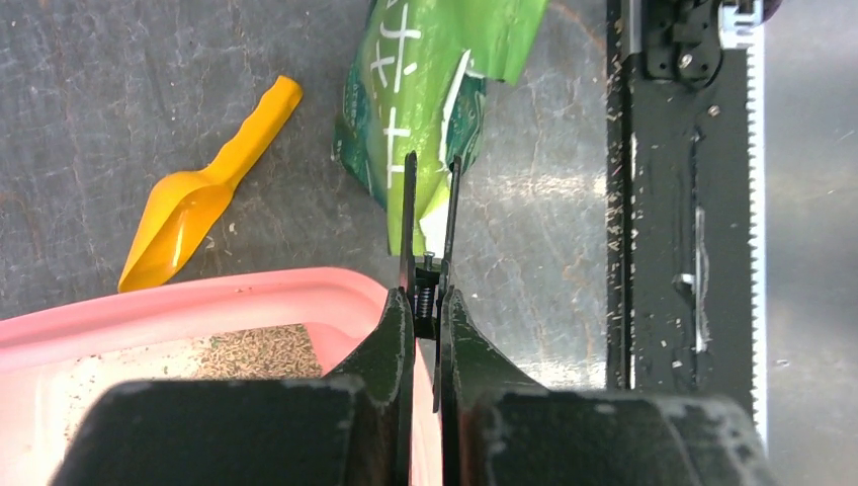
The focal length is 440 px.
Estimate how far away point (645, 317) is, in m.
0.409
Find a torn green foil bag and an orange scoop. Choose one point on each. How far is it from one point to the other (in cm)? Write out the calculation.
Torn green foil bag: at (439, 45), depth ≈ 22.2 cm
Orange scoop: at (191, 194), depth ≈ 35.5 cm
Gap across the image ≈ 21.1 cm
Depth gap = 35.5 − 22.2 = 13.3 cm
Distance = √(gap across the image² + depth gap²) = √(21.1² + 13.3²) = 24.9 cm
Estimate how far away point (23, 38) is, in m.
0.409
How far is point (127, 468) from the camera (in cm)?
3.0
